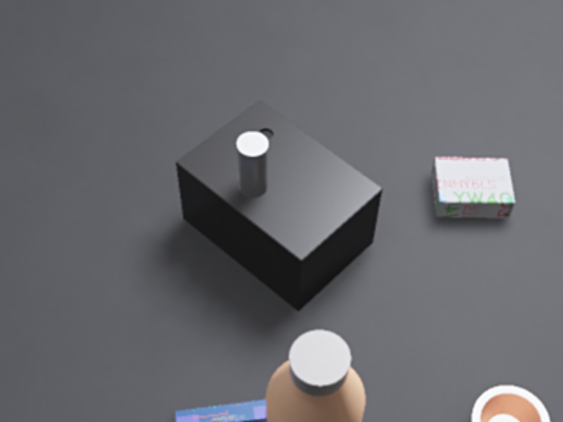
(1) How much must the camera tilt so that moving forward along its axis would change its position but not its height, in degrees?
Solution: 54
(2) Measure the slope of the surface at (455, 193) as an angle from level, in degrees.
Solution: 1
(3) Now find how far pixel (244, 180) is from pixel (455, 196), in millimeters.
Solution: 173
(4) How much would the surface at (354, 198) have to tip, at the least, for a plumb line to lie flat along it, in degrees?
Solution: 90
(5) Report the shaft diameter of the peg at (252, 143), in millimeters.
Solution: 19
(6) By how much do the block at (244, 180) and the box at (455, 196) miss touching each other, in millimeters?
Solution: 56
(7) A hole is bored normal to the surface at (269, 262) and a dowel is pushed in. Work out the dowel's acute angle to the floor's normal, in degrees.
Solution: 90
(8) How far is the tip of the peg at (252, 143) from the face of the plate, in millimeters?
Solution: 44
